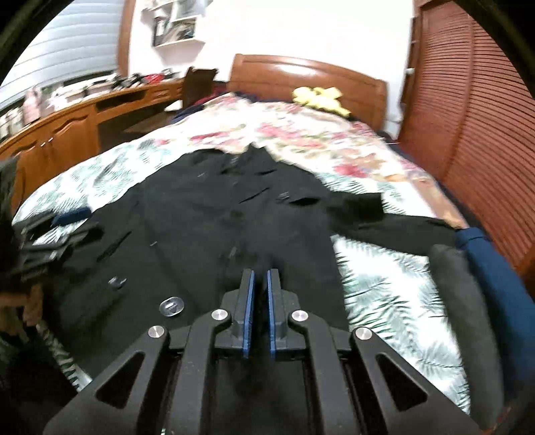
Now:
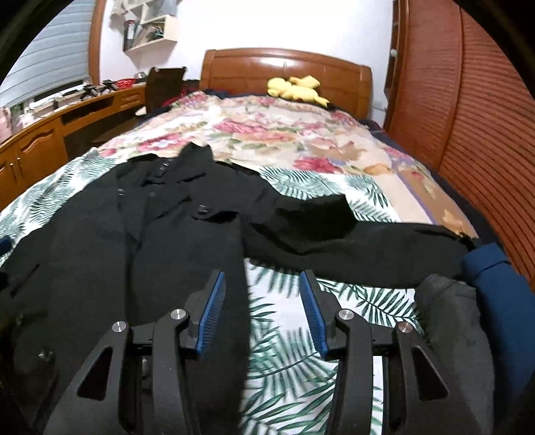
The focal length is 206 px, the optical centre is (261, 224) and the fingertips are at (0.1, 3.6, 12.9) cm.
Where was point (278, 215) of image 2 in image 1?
[345, 203]
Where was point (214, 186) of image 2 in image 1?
[286, 179]
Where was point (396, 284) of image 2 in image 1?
[415, 252]
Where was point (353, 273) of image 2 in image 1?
[389, 243]
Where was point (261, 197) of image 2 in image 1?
[325, 191]
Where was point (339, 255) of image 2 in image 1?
[379, 232]
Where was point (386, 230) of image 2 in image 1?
[405, 219]
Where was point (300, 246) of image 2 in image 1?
[355, 224]
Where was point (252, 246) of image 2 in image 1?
[331, 222]
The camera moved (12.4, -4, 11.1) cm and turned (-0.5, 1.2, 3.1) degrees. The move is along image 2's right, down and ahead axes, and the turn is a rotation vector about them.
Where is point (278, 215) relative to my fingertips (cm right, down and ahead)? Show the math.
Match in image 1: (345, 203)
Lens distortion: too large to triangulate
Depth by eye ≈ 24.7 cm
Right of the camera = (x − centre x) × depth ÷ focal length = (278 − 261) × 24.7 ÷ 206 = 2.0 cm
Down from the camera = (y − centre y) × depth ÷ focal length = (215 − 224) × 24.7 ÷ 206 = -1.1 cm
Offset = (right, down, depth) − fingertips = (2.0, -1.1, 24.7) − (0.1, 3.6, 12.9) = (1.9, -4.7, 11.8) cm
Would closing now pinch that exact spot? no
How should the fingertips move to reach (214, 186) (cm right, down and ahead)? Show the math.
Match in image 1: (286, 179)
Lens distortion: small
With the camera's turn undone = (286, 179) rotated by (0.5, -1.2, -3.1) degrees = (279, 176)
Parallax in x = 279 − 214 = 65 px
Pixels from centre = 279 − 261 = 18 px
Depth = (focal length × move right − pixels from centre × move ahead) ÷ parallax = (206 × 12.4 − 18 × 11.1) ÷ 65 = (2554.4 − 199.8) ÷ 65 = 2354.6 ÷ 65 = 36.2 cm
Right of the camera ≈ -8.5 cm
Down from the camera ≈ -6.9 cm
Offset = (right, down, depth) − fingertips = (-8.5, -6.9, 36.2) − (0.1, 3.6, 12.9) = (-8.6, -10.5, 23.3) cm
Would closing now pinch that exact spot? no
